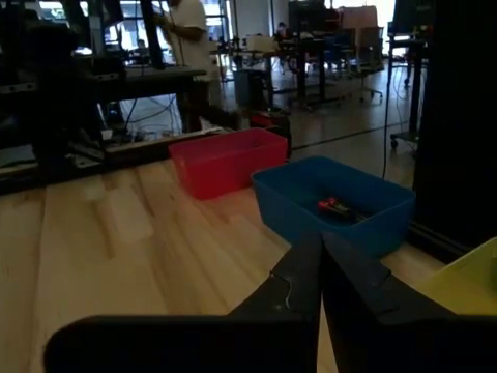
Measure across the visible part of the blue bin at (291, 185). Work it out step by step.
Real size ≈ 18.8 cm
Edges: (256, 191), (409, 218)
Apparent size = √((409 − 256)² + (218 − 191)²) = 155 px
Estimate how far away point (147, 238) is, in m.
0.443
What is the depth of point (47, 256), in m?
0.414
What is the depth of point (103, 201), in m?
0.554
